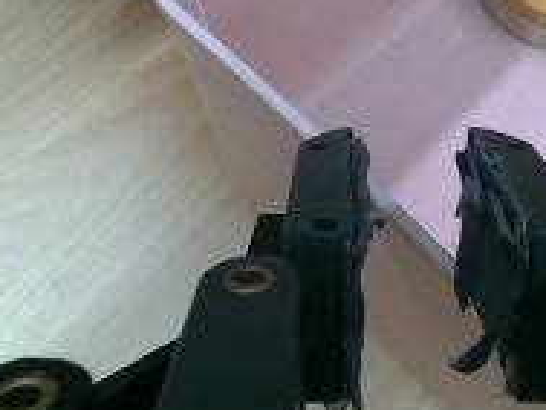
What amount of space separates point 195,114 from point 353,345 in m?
0.186

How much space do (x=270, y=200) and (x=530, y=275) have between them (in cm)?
13.3

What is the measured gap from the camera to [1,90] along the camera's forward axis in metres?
0.263

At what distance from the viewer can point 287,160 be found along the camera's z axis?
0.141m

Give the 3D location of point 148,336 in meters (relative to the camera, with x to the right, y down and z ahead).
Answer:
(-0.042, 0.045, 0.228)

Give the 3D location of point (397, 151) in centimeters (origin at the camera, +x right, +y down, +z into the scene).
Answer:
(4.9, -2.1, 24.2)

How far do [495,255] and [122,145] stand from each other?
191mm

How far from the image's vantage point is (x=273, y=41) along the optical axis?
0.217 m

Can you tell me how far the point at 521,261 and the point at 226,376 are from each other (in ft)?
0.129

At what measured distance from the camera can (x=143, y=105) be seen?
25.7 centimetres

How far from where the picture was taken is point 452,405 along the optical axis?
207 mm

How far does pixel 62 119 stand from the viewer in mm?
257

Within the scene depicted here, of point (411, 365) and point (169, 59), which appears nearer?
point (411, 365)

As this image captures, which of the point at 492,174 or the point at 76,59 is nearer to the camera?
the point at 492,174

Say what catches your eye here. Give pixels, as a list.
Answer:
- glossy pink plastic box (223, 24)

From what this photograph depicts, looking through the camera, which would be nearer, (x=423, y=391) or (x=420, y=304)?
(x=420, y=304)

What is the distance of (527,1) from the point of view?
0.233 metres

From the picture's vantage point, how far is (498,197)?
86mm
